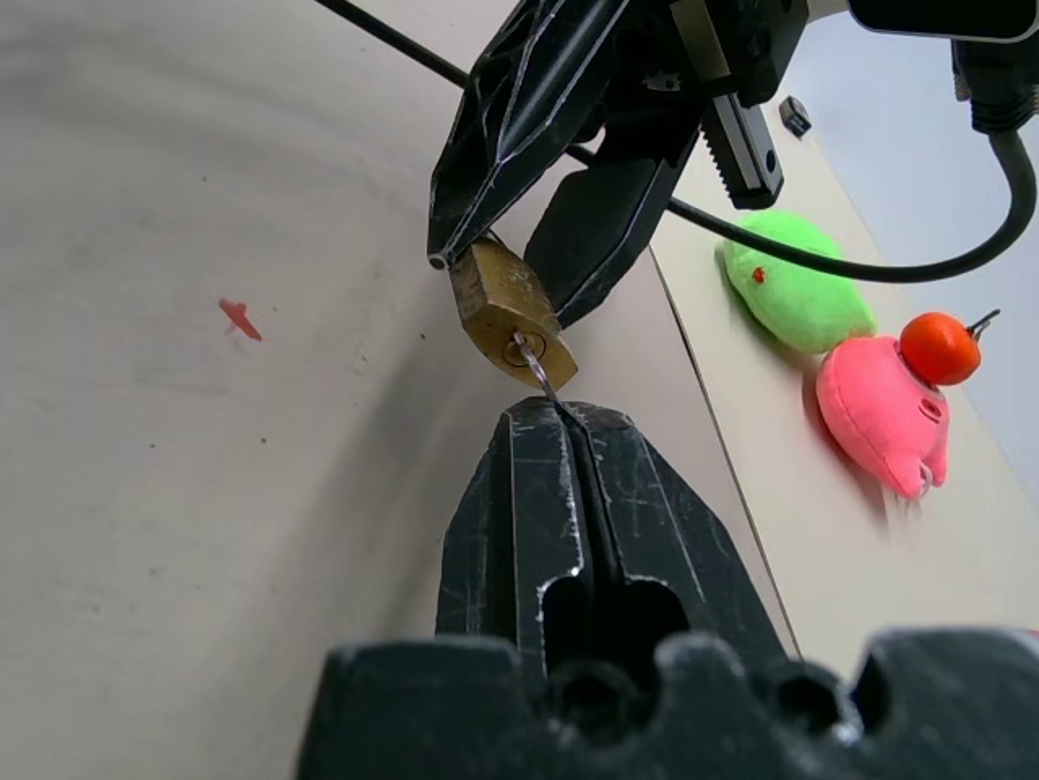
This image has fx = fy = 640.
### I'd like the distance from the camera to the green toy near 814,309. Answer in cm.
35 centimetres

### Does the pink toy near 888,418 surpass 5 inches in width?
no

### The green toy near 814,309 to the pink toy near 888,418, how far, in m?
0.07 metres

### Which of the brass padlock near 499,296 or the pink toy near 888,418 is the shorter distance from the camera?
the brass padlock

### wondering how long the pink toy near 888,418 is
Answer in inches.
4 inches

